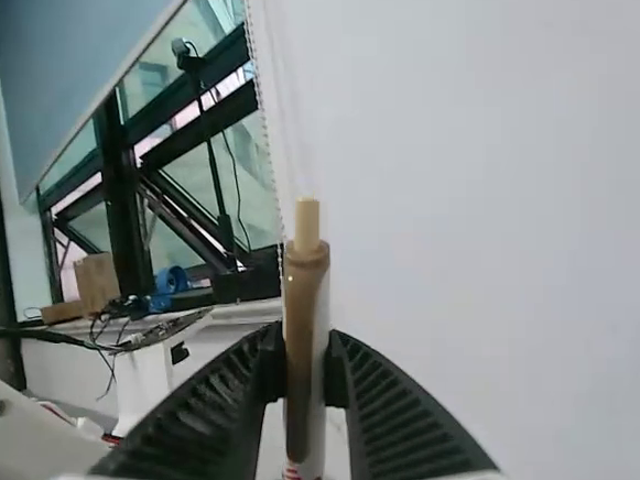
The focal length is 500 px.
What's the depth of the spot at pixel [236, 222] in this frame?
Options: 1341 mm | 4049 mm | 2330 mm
1341 mm
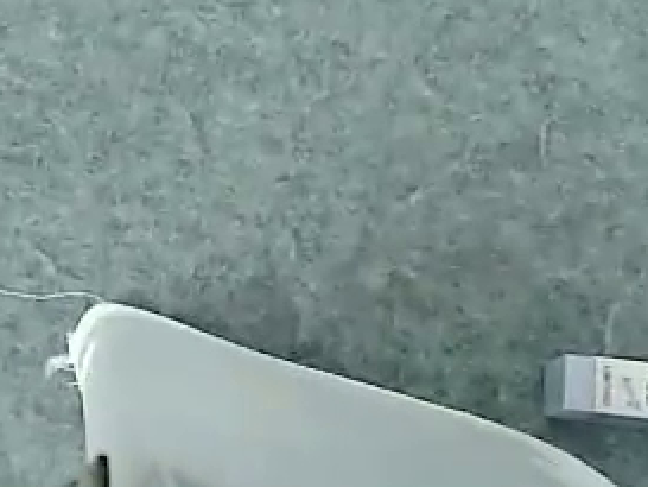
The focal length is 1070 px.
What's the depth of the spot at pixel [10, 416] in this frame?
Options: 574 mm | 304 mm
304 mm
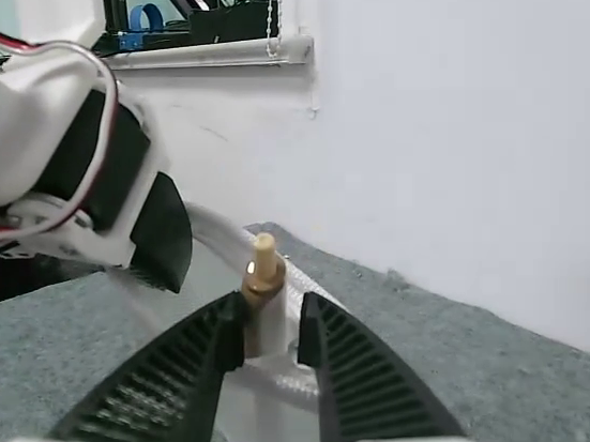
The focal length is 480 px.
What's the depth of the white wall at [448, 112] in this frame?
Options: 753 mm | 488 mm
488 mm
